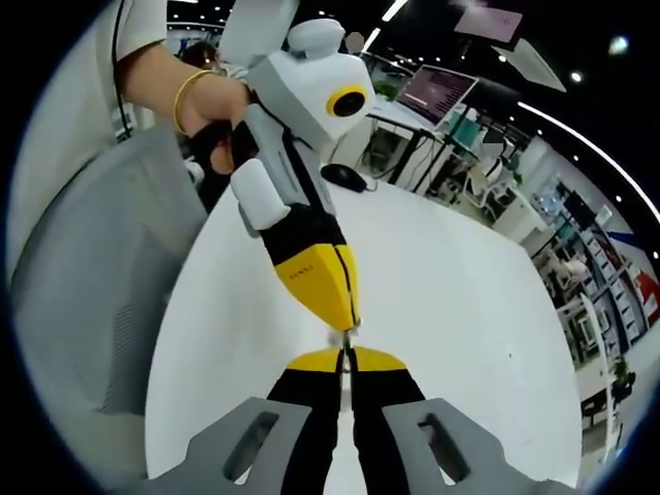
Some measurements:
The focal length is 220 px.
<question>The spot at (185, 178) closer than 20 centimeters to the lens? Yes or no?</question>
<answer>no</answer>
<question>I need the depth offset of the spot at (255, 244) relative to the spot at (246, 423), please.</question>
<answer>24.8 centimeters</answer>
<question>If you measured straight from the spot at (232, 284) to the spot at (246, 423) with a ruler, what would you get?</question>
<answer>22.4 centimeters</answer>
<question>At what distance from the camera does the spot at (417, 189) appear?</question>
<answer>200.4 centimeters</answer>
